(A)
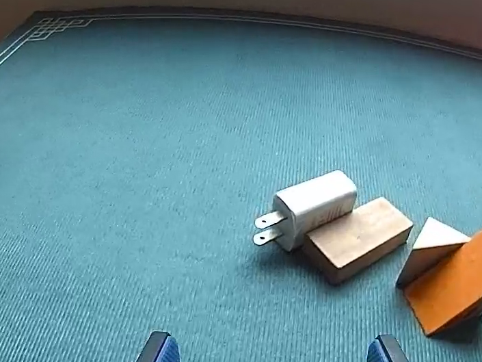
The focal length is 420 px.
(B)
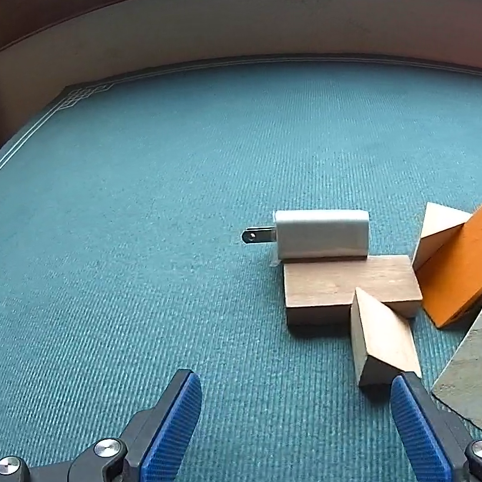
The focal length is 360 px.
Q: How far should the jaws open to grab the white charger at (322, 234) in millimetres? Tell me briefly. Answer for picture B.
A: The breadth of the white charger at (322, 234) is about 22 mm.
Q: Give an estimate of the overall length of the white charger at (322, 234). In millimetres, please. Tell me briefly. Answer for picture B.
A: The estimate for the length of the white charger at (322, 234) is 59 mm.
